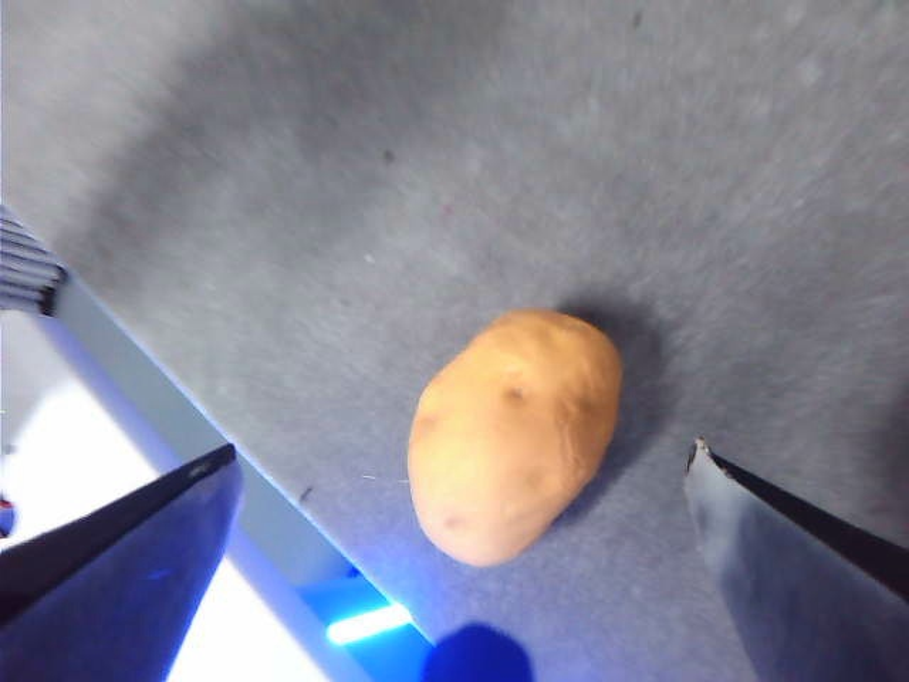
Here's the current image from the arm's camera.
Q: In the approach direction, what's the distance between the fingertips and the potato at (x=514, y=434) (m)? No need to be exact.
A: 0.06 meters or so.
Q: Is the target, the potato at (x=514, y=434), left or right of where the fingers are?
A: My answer: right.
